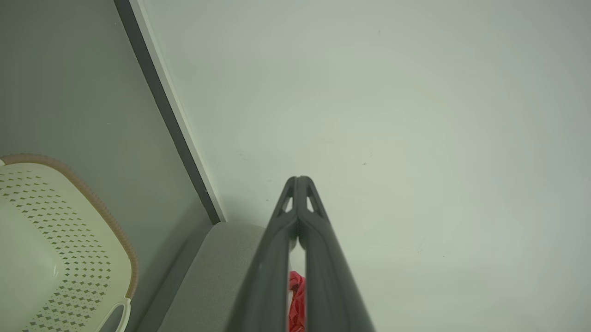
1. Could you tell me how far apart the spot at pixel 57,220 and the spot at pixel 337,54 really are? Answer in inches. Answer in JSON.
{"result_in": 25.0}
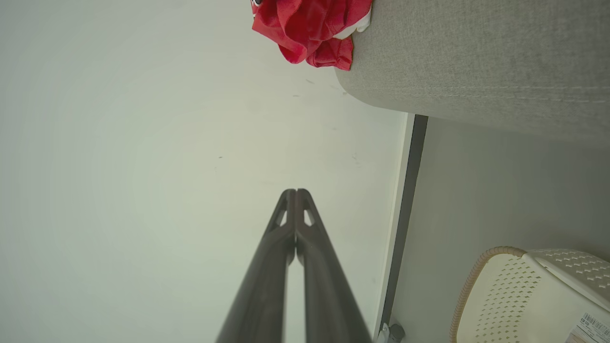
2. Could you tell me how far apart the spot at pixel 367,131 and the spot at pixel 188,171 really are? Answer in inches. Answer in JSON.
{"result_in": 20.3}
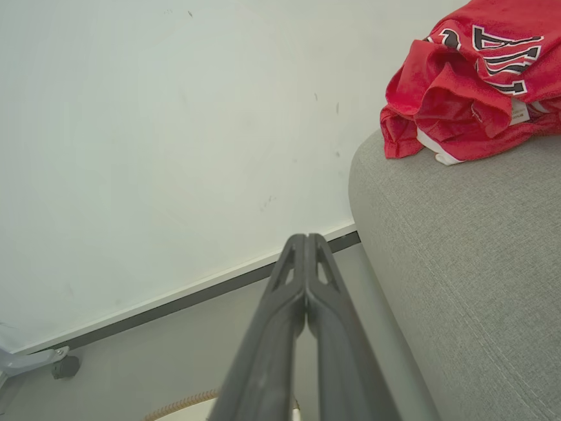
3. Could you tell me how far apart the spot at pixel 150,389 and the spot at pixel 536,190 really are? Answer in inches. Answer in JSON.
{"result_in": 32.9}
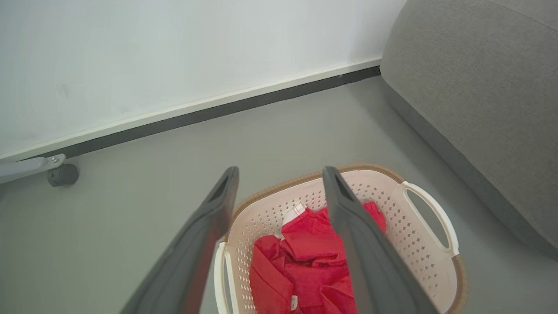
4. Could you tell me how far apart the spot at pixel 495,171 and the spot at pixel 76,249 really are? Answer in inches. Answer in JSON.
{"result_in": 33.6}
